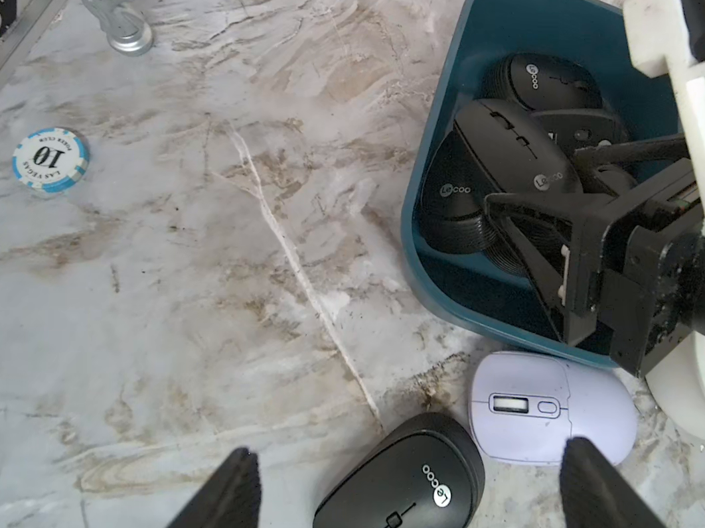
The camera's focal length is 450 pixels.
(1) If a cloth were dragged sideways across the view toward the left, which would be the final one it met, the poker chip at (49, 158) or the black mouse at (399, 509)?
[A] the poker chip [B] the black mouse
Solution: [A] the poker chip
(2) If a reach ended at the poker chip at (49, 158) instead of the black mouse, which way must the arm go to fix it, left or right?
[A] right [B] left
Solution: [A] right
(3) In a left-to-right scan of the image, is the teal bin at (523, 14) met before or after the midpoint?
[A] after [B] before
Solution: [A] after
